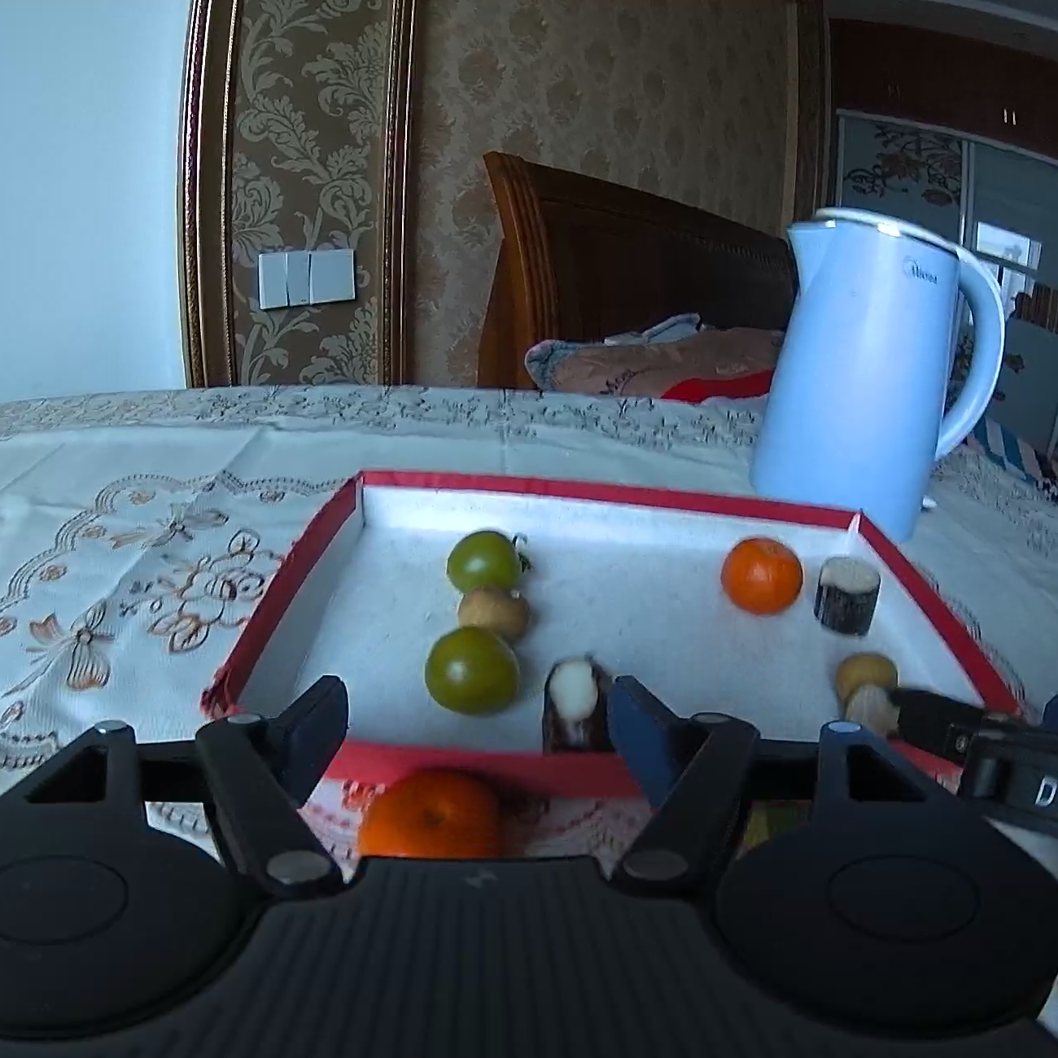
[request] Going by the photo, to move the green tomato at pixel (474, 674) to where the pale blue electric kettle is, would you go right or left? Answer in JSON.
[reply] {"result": "right"}
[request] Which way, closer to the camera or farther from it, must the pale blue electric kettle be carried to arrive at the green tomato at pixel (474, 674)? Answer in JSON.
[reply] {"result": "closer"}
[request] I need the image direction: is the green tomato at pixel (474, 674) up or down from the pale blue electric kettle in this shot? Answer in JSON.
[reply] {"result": "down"}
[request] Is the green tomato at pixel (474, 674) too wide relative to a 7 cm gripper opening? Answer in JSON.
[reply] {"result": false}
